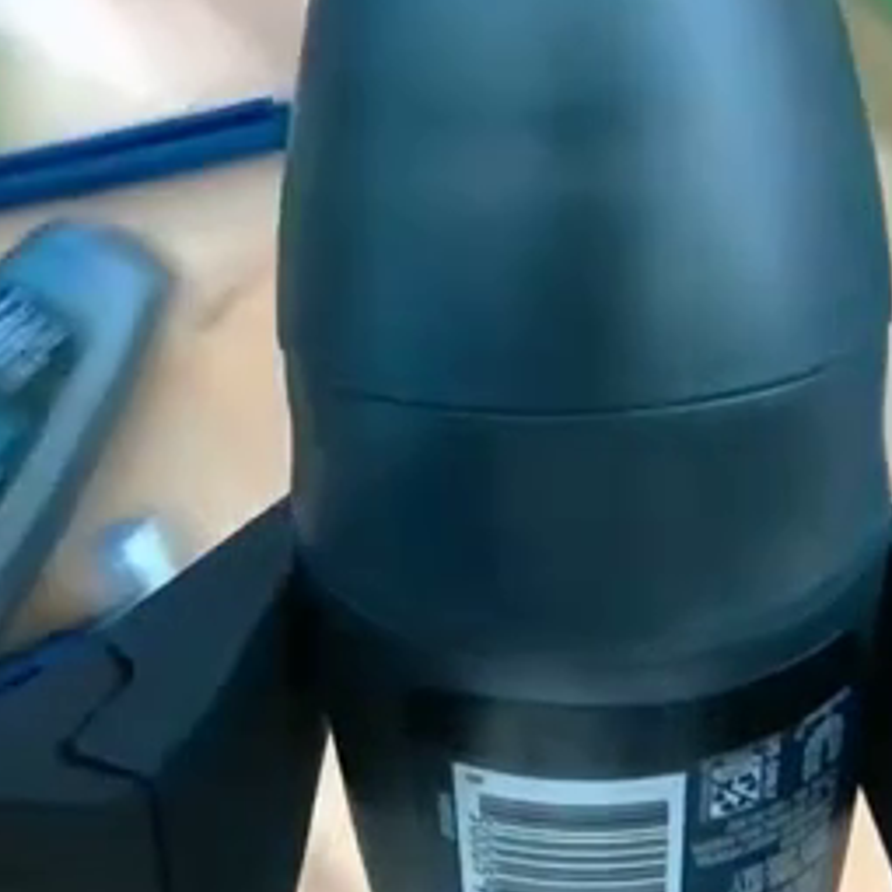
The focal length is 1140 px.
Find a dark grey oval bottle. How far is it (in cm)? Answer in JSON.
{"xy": [585, 194], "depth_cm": 6.9}
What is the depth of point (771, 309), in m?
0.071
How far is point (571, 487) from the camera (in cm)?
7.1
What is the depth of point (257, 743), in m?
0.076
